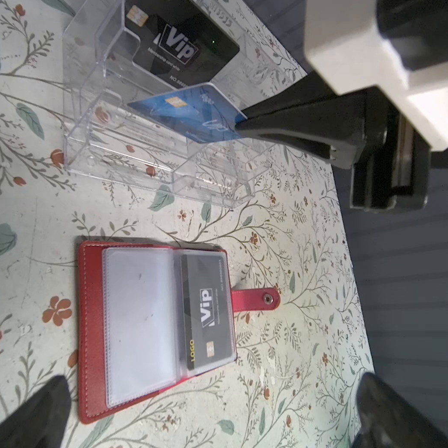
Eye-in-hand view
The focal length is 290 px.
how far is the blue credit card off the gripper line vertically in the hand cam
[mm] Roughly is fine. Answer: up: 66mm
How much further along its pointing direction must the tool tip go to reach the level of the card holder at pixel (158, 300), in mm? Roughly is fine. Answer: 108mm
What forward advance puts the fingertips level with the red cover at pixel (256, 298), in mm? Roughly is fine. Answer: 173mm
Is the pointing axis of your fingers within 50mm of the red cover? Reply YES or NO. Answer: NO
In this wrist-cam shot, is the card holder at pixel (158, 300) on the left or the right side of the fingers? Answer: left
Work out how far left or right the blue credit card is from the claw. [mm] Roughly is fine. Answer: left: 10mm
Would the hand remain short of the blue credit card following a 80mm forward move along its axis? Reply YES or NO. Answer: YES
